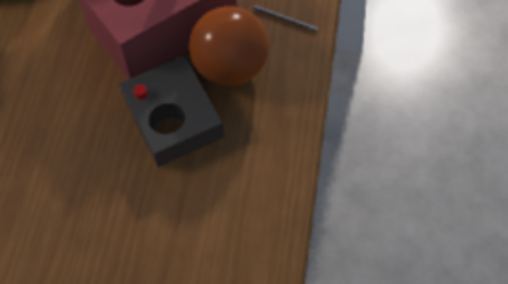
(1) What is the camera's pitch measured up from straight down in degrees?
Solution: 30 deg
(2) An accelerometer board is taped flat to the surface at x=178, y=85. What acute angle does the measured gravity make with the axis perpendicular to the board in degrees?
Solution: 0 deg
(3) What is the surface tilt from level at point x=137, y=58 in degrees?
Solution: 90 deg
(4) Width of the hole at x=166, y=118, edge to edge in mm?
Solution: 30 mm
